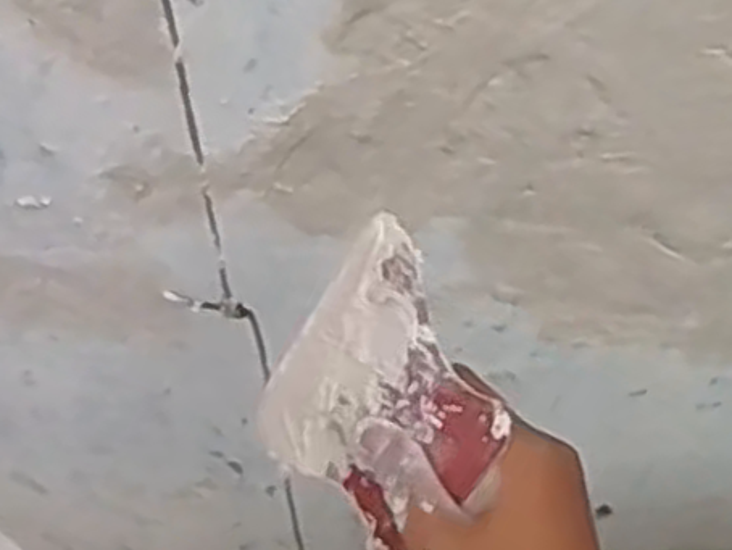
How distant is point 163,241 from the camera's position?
0.68 m

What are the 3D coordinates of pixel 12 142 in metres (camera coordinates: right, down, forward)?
(-0.188, -0.070, 0.602)

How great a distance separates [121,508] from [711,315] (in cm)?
57.0

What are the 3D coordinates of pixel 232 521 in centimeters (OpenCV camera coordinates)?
(-12.8, 23.7, 106.6)

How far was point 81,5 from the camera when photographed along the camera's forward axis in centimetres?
52.7

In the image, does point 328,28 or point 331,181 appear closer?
point 328,28

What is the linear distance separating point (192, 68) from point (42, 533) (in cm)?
71.1

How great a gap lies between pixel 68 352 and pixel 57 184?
0.636 ft

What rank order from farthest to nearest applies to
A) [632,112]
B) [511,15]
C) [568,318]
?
[568,318]
[632,112]
[511,15]

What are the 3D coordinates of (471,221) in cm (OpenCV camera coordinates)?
(6.1, -3.0, 66.1)

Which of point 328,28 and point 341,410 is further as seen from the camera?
point 328,28

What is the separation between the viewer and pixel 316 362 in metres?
0.48

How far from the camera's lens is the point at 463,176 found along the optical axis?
62.7 centimetres

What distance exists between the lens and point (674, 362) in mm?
790

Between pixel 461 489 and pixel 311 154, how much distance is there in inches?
9.28

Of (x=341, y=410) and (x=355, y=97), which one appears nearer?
(x=341, y=410)

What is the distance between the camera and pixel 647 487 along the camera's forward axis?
1.00 metres

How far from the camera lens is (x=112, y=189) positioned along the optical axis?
0.64m

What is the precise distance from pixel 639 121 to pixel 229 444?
482 mm

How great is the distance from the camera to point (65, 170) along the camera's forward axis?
624mm

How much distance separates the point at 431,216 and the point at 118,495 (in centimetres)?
50.1

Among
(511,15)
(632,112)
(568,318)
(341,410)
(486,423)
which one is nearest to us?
(486,423)

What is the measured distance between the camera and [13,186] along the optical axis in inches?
25.01
